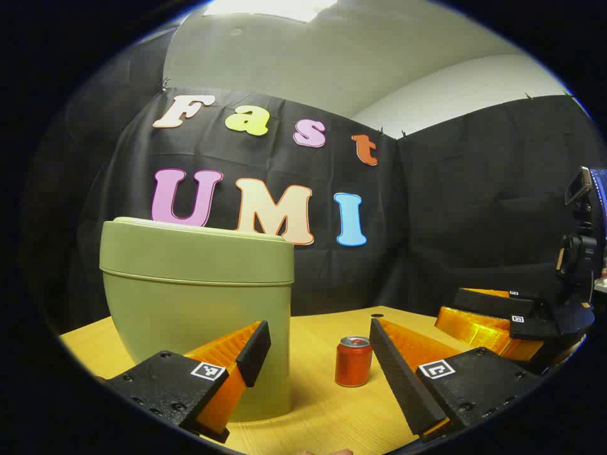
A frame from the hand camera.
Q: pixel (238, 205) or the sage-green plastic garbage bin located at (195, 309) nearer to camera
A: sage-green plastic garbage bin located at (195, 309)
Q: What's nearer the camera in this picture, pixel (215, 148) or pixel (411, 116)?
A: pixel (215, 148)
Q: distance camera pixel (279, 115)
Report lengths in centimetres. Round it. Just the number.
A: 90
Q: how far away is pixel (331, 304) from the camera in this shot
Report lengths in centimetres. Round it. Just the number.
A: 83
